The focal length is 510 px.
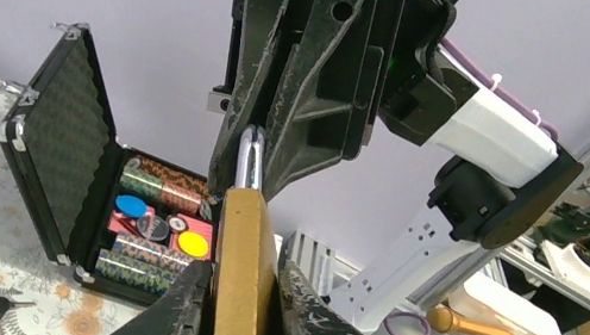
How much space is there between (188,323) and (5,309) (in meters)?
0.586

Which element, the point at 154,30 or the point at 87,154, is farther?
the point at 154,30

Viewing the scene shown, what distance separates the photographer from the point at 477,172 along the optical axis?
54.5 cm

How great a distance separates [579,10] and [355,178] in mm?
415

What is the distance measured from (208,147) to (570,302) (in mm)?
1240

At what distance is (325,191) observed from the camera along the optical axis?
3.162ft

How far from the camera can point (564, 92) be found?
0.820 meters

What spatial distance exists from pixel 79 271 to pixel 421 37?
51.3 cm

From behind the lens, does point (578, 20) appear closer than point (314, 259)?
Yes

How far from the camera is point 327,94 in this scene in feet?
0.718

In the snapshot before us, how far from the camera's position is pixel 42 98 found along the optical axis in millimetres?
565

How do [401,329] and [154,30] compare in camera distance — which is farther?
[401,329]

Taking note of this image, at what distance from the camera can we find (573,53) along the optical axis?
790 mm

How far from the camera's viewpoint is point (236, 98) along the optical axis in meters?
0.179

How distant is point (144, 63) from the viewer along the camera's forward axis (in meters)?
0.874

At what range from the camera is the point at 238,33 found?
0.783 ft

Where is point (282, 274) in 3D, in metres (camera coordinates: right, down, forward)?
(-0.003, 0.027, 0.128)

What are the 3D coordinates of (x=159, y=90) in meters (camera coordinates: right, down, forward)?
(-0.239, -0.135, 0.895)

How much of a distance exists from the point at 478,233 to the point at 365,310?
18.5 centimetres

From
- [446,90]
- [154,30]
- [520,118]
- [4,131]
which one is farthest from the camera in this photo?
[154,30]

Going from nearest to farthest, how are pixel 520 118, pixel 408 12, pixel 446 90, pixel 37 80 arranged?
pixel 408 12 → pixel 446 90 → pixel 520 118 → pixel 37 80

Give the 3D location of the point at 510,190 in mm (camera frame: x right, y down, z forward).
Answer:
(211, 23, 521)

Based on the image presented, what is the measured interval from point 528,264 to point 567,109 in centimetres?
74.2
